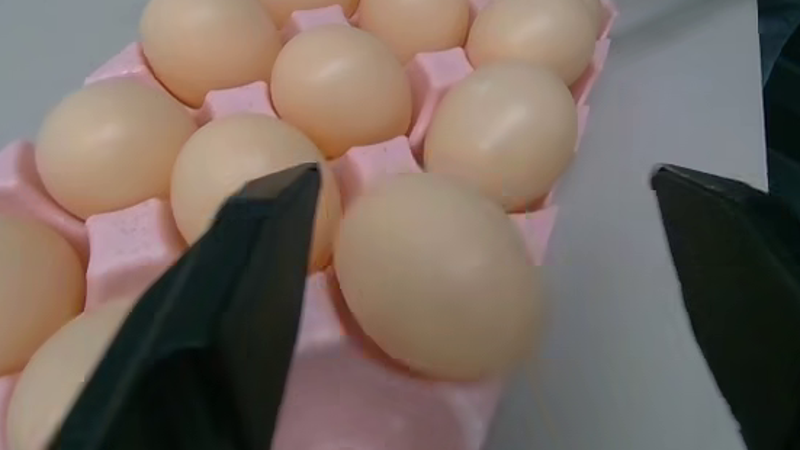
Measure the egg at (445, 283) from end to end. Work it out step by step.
Real size ≈ 4.8 cm
Opposite edges: (360, 198), (519, 357)
Size in pixels = √((519 - 360)² + (357 - 198)²) = 225 px
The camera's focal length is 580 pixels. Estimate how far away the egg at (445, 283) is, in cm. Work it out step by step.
Distance = focal length · real size / size in pixels = 580 · 4.8 / 225 = 12.4 cm
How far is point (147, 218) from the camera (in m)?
0.131
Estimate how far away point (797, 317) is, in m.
0.065
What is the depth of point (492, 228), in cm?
12.1
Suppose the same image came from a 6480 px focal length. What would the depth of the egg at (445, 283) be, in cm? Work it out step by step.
Distance = focal length · real size / size in pixels = 6480 · 4.8 / 225 = 138.2 cm
